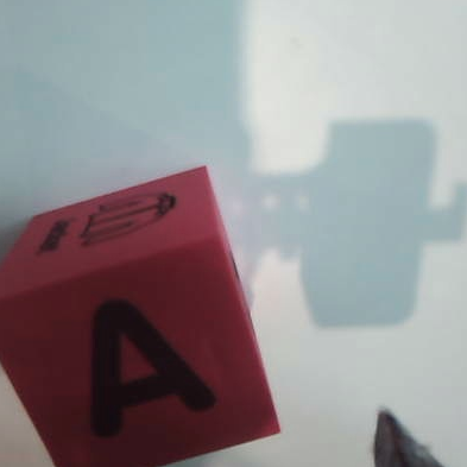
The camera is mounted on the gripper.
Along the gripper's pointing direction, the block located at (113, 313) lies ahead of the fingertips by 0.6 in.
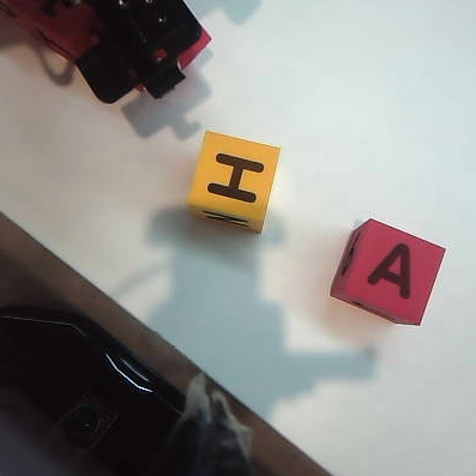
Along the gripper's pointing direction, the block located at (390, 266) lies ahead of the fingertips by 8.0 in.
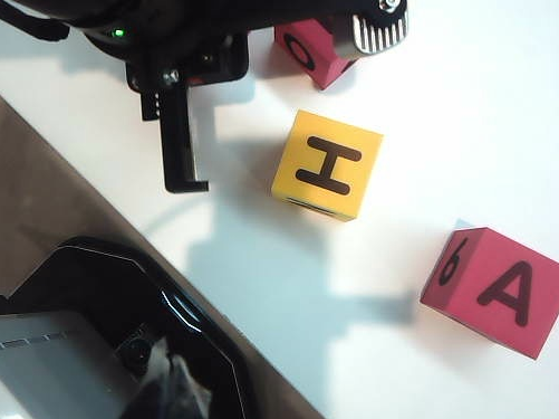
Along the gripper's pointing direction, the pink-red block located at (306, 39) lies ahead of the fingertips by 9.3 in.
